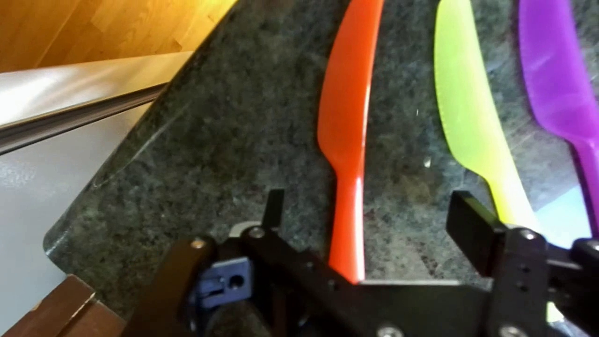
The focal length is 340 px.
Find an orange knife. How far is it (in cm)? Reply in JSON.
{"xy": [348, 74], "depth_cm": 15.0}
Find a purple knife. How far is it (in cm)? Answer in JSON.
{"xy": [556, 77], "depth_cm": 14.3}
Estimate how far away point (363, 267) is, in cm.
18.3
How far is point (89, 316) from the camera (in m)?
0.208
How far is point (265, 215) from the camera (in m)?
0.133
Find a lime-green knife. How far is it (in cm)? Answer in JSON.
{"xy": [479, 149], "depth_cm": 15.7}
